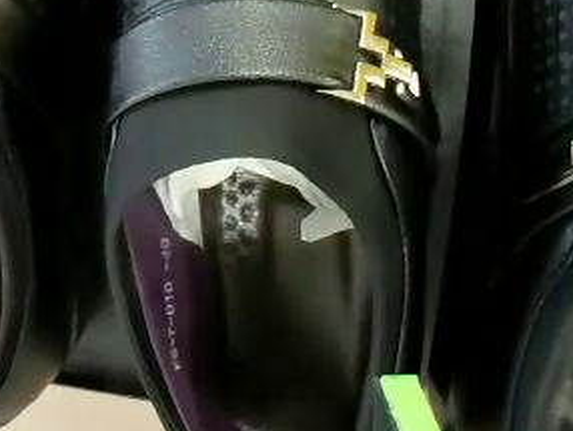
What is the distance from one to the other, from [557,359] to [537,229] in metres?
0.033

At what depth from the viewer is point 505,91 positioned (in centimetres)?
21.5

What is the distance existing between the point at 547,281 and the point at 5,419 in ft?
0.548

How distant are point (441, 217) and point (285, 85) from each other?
10.9 centimetres

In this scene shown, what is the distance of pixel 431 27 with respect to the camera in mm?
230

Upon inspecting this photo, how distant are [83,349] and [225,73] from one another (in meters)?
0.169

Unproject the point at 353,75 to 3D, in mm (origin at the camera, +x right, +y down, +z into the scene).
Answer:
(15, -30, 156)

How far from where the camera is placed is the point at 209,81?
0.152 m

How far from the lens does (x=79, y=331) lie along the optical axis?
0.274 meters

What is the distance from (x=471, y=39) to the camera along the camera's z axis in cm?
23.1

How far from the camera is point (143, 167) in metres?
0.154

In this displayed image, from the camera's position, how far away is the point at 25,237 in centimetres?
17.9

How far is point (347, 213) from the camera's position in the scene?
159mm

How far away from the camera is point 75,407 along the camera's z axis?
1.146ft

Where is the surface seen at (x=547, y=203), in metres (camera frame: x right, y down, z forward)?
(0.066, -0.003, 0.176)

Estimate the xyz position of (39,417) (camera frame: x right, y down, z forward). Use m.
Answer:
(-0.126, 0.106, 0.351)
